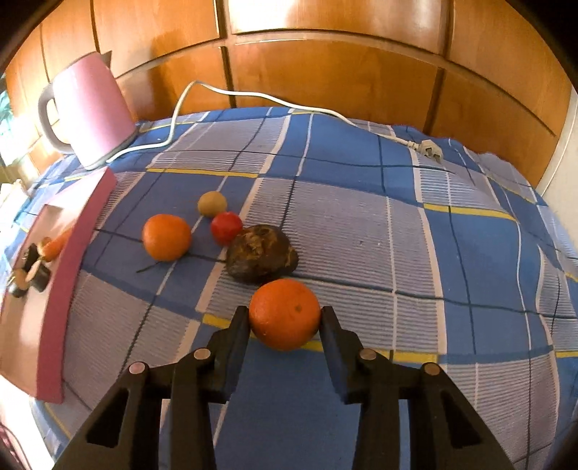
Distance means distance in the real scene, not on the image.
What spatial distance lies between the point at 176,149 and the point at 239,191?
0.516 ft

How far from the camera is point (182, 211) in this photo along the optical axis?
198 millimetres

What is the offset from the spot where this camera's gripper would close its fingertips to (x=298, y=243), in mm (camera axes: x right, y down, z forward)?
(10, -44, 43)

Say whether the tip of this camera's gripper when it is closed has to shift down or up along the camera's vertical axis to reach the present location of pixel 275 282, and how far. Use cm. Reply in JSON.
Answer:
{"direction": "up", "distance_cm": 2.1}

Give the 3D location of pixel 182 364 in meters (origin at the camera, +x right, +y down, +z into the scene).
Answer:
(-0.036, 0.039, 0.065)

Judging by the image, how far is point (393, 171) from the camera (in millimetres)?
212

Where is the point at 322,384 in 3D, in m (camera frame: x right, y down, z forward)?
(0.022, 0.076, 0.110)

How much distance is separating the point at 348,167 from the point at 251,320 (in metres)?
0.20

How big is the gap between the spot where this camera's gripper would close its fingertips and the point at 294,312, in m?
0.03

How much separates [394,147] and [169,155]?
0.30 metres

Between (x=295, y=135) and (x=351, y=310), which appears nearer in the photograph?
(x=351, y=310)

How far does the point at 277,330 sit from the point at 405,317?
9.3 cm

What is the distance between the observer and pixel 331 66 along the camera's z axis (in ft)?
0.88

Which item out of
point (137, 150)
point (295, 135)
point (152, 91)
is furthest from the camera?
point (152, 91)

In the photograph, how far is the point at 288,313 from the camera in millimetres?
98

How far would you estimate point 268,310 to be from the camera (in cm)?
9.9

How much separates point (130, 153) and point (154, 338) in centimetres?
33.5

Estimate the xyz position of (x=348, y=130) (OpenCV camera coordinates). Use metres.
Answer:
(0.082, -0.154, 0.243)

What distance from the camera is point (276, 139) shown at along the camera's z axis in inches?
10.60

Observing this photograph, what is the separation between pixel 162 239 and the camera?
5.63 inches

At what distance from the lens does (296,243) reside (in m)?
0.17

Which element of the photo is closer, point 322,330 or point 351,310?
point 322,330

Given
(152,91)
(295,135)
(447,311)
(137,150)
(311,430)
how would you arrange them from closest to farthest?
(311,430) → (447,311) → (295,135) → (137,150) → (152,91)

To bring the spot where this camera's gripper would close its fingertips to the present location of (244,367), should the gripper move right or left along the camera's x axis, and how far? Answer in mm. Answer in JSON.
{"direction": "left", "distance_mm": 25}

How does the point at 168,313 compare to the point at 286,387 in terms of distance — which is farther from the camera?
the point at 168,313

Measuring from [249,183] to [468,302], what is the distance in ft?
0.76

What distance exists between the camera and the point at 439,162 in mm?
226
